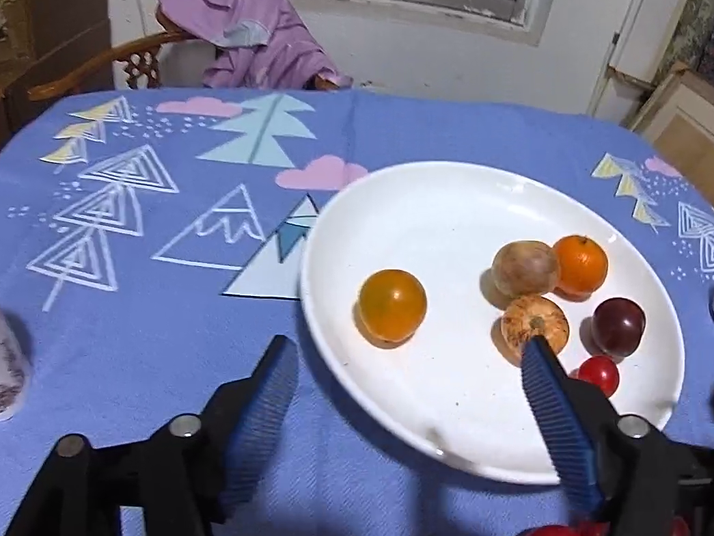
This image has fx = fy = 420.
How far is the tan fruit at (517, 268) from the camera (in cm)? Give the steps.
True size ≈ 4.4 cm
Edges: (491, 272), (558, 264)
Size in the image = √((558 − 491)² + (272 − 264)²) = 67 px
Distance from the camera = focal length × true size ÷ size in the image = 420 × 4.4 ÷ 67 = 27.6 cm
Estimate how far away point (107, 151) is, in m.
0.32
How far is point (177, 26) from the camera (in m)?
0.80
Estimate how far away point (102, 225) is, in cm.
25.9
